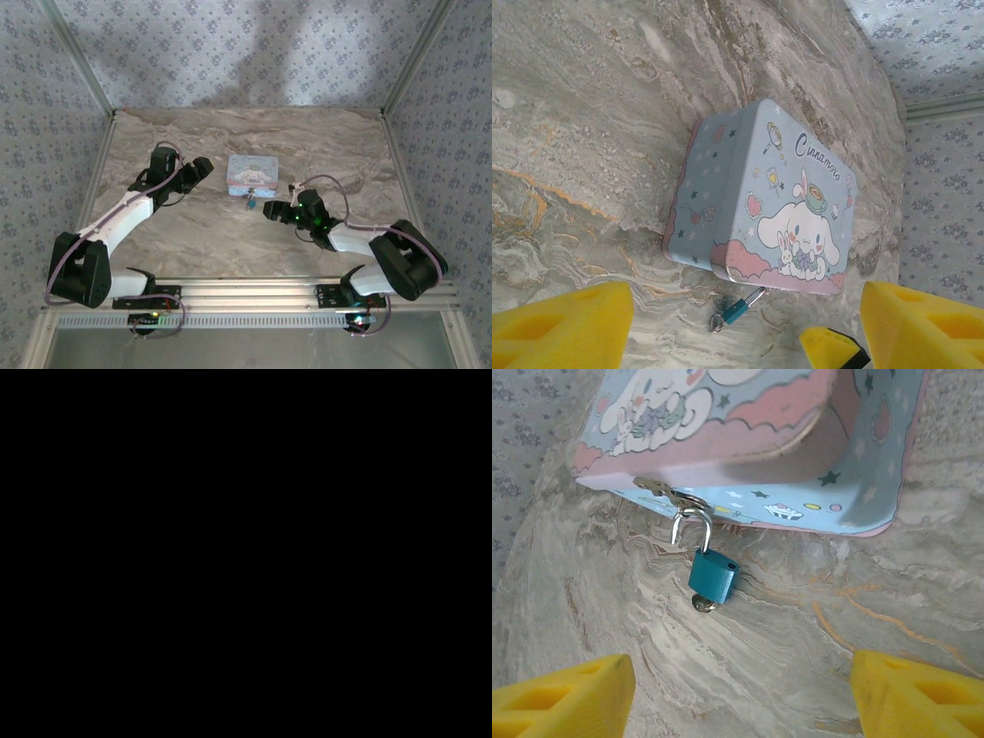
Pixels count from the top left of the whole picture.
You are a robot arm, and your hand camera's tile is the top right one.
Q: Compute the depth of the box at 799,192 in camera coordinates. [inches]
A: about 9.7 in
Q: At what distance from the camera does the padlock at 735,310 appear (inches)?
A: about 10.9 in
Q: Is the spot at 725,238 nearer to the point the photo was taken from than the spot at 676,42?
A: yes
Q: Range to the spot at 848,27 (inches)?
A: about 19.4 in
